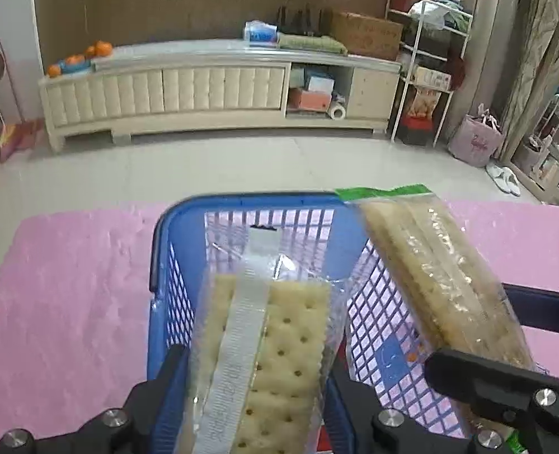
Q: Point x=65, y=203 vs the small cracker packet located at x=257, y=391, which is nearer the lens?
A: the small cracker packet located at x=257, y=391
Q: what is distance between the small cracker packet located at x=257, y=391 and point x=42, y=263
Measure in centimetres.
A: 34.8 centimeters
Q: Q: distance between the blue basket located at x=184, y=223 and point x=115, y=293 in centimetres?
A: 14.9 centimeters
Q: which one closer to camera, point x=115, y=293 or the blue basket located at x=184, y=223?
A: the blue basket located at x=184, y=223
